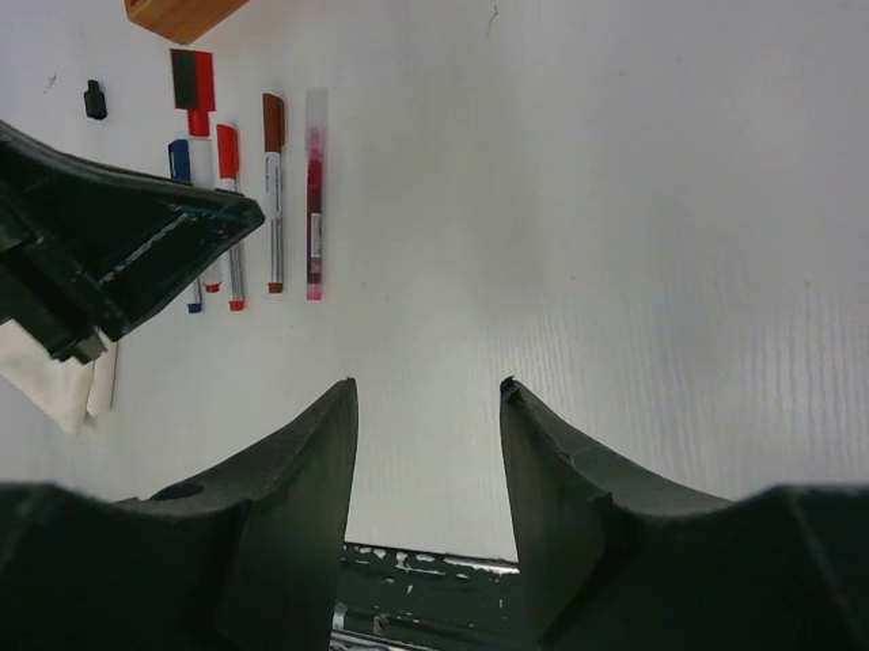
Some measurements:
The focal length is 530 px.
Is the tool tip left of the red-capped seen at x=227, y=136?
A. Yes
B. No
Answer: B
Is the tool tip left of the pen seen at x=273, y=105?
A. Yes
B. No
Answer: B
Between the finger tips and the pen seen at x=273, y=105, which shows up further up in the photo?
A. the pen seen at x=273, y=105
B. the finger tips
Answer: A
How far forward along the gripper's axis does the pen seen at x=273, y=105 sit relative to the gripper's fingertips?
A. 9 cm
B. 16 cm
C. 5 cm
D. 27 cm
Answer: D
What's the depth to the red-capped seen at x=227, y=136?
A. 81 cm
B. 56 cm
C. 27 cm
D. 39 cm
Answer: D
